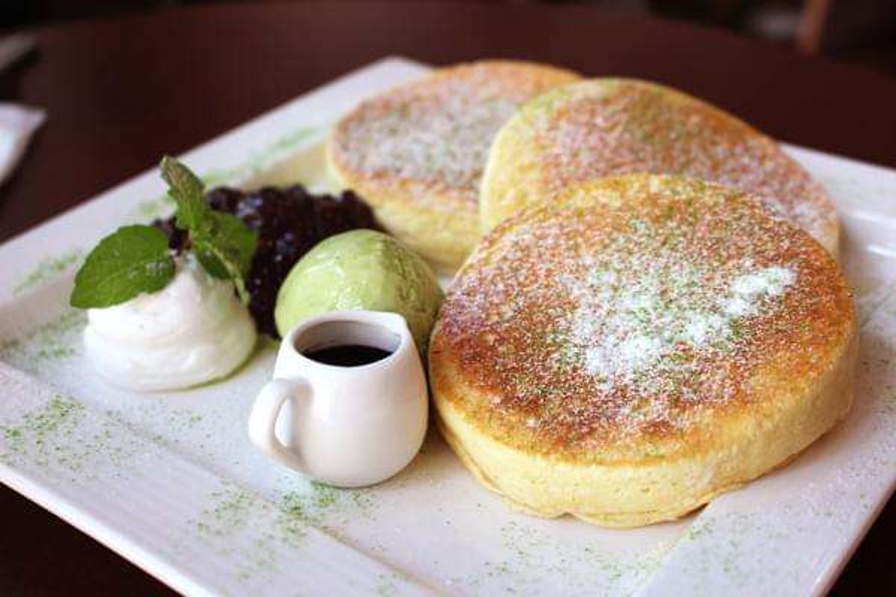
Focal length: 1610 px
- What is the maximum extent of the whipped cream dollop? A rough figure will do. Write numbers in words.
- Five centimetres.
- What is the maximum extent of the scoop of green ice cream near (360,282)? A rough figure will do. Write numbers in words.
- Five centimetres.
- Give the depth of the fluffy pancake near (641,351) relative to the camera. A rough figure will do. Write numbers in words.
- Forty-three centimetres.
